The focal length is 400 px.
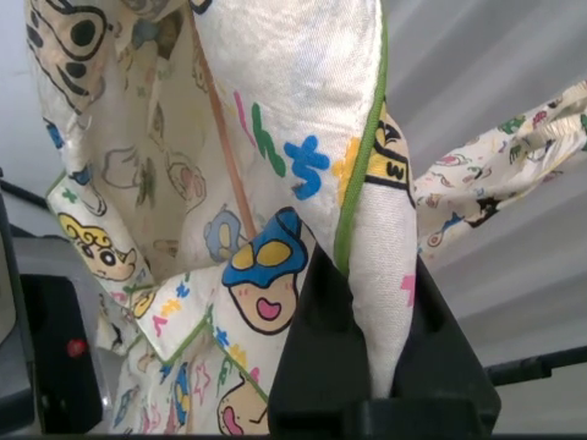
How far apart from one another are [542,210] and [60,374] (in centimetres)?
124.3

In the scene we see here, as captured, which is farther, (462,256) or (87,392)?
(462,256)

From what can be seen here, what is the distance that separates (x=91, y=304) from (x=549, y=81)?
1.266 metres

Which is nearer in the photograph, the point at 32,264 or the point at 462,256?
the point at 32,264

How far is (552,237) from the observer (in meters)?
1.089

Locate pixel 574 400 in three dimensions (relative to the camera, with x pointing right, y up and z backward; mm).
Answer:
(839, -540, -1105)

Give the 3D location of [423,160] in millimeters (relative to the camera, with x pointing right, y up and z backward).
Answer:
(490, 223, -1455)

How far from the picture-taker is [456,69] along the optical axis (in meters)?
1.293

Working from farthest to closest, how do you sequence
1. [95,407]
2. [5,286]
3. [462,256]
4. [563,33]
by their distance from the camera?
[462,256] → [563,33] → [95,407] → [5,286]

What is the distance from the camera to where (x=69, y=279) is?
76.8 cm

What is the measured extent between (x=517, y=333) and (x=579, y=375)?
0.192 m

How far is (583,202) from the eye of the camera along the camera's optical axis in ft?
3.311

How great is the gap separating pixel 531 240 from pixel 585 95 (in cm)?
77.6

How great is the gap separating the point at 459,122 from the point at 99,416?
4.220 feet

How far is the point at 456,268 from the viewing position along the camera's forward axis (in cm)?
140.1

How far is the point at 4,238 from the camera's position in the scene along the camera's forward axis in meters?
0.377

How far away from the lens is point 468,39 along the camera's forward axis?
1.235 meters

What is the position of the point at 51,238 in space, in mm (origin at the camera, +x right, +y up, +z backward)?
(-474, -37, -809)

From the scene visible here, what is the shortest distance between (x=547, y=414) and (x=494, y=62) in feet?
3.720

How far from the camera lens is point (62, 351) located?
71.1 centimetres

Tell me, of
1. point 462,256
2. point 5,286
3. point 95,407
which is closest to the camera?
point 5,286

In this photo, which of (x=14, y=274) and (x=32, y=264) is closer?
(x=14, y=274)

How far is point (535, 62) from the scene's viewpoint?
42.53 inches
